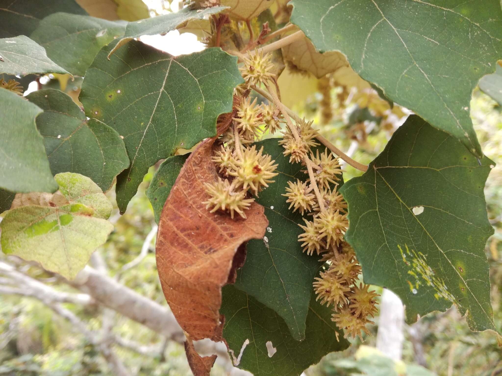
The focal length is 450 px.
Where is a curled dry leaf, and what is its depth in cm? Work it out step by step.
Pixel: (201, 248)
Endpoints: (196, 338), (229, 118)
Apparent size = √((229 − 196)² + (338 − 118)²) = 222 px
True size ≈ 7.2 cm
Distance = focal length × true size / apparent size = 450 × 7.2 / 222 = 14.6 cm
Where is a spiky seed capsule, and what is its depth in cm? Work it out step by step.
Pixel: (226, 198)
Endpoints: (204, 185), (248, 207)
Apparent size = √((248 − 204)² + (207 − 185)²) = 49 px
True size ≈ 1.6 cm
Distance = focal length × true size / apparent size = 450 × 1.6 / 49 = 14.7 cm
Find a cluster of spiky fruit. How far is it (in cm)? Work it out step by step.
Pixel: (332, 246)
Endpoints: (299, 129), (356, 335)
Apparent size = √((356 − 299)² + (335 − 129)²) = 214 px
True size ≈ 7.7 cm
Distance = focal length × true size / apparent size = 450 × 7.7 / 214 = 16.2 cm
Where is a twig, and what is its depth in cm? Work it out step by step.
Pixel: (318, 136)
Endpoints: (253, 86), (366, 170)
Apparent size = √((366 − 253)² + (170 − 86)²) = 141 px
True size ≈ 5.8 cm
Distance = focal length × true size / apparent size = 450 × 5.8 / 141 = 18.5 cm
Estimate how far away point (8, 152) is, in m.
0.13
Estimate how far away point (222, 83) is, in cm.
16.6
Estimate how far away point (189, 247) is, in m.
0.14
